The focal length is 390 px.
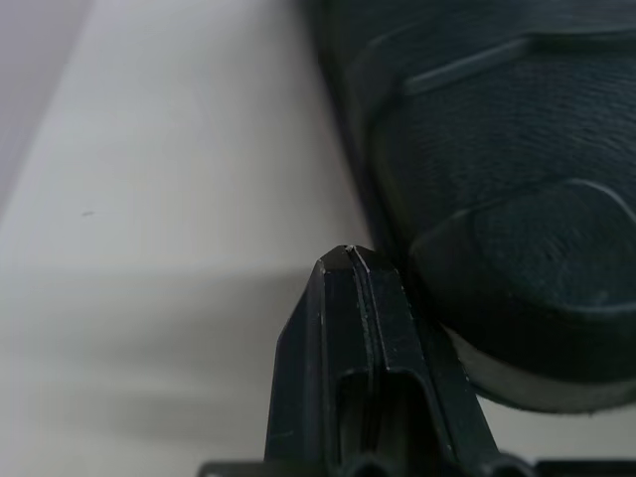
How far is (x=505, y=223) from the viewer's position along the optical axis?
6.1 cm

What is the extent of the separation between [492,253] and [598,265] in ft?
0.05

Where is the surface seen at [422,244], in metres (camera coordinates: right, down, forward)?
(0.019, 0.001, 0.069)

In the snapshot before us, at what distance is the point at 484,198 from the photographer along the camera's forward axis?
6.2cm

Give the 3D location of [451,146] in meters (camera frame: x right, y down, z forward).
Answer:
(0.023, -0.016, 0.067)

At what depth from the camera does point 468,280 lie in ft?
0.20

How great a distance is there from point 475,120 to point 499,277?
0.092 feet

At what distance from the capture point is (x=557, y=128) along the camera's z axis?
2.57 inches

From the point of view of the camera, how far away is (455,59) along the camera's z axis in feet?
0.24

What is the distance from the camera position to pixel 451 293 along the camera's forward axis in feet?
0.21

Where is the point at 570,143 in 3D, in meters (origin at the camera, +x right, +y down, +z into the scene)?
(0.042, -0.016, 0.064)

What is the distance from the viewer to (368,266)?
0.08 m

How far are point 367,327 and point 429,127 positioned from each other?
3.7 cm

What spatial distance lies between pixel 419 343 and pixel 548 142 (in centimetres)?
4.0

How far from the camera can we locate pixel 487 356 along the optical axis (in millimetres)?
65

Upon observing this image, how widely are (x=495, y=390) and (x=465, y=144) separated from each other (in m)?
0.05

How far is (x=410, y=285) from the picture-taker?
0.234ft
